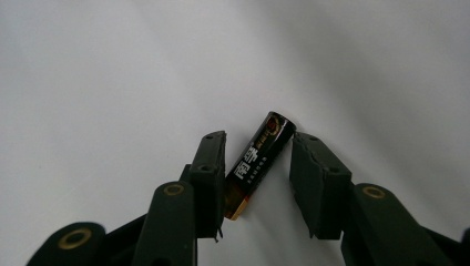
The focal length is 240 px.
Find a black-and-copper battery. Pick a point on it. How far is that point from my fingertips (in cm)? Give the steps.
Where the fingertips would meet: at (253, 151), depth ≈ 11.2 cm
Black-and-copper battery: at (276, 130), depth ≈ 10.2 cm
Ahead = object depth - fingertip depth = 10.2 - 11.2 = -1.0 cm
Right of the fingertips ≈ 0.9 cm
Down from the fingertips ≈ -1.0 cm
Total distance = sqrt(ahead^2 + right^2 + down^2) = sqrt((-1.0)^2 + 0.9^2 + (-1.0)^2) = 1.7 cm
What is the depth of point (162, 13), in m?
0.13
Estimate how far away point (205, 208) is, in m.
0.07
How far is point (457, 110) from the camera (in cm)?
10.1
